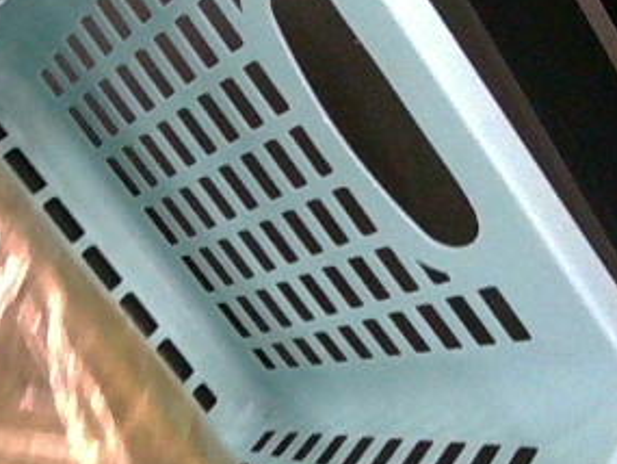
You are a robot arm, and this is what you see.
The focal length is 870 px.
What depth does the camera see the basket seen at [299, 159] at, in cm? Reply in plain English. About 31.8 cm.
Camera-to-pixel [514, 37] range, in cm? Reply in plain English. Depth: 58.8 cm.
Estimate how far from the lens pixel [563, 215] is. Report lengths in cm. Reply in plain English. About 29.6 cm from the camera.
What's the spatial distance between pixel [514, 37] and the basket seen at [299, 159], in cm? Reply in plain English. Roughly 32.3 cm.
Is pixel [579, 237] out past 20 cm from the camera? yes
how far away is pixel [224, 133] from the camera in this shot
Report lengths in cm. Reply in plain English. I'd say 33.1 cm.
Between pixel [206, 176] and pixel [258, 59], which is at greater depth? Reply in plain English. The farther one is pixel [206, 176].
